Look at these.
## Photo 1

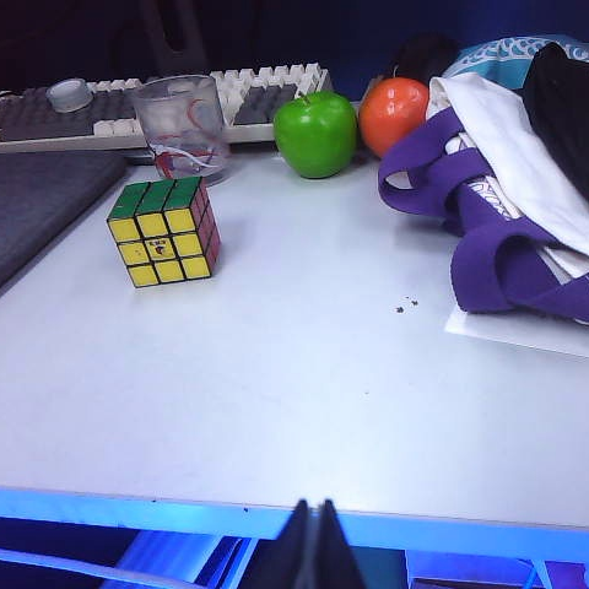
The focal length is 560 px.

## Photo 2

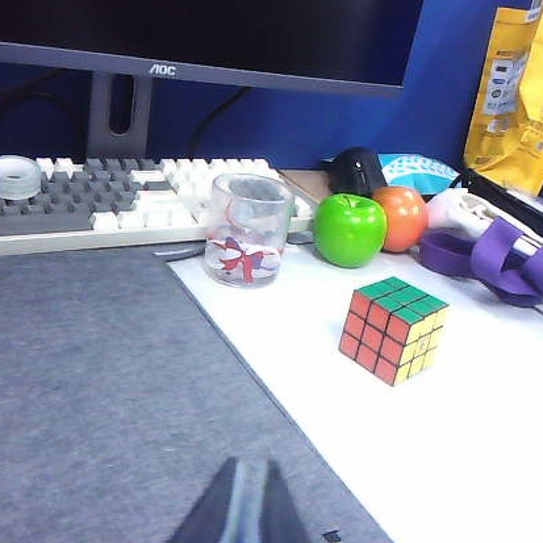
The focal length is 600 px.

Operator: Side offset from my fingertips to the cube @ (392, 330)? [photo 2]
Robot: Measured sideways from the fingers, the position of the cube @ (392, 330) is 6.8 centimeters right.
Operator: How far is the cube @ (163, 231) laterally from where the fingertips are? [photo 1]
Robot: The arm's lateral step to align the jaws with the cube @ (163, 231) is 13.7 centimeters left.
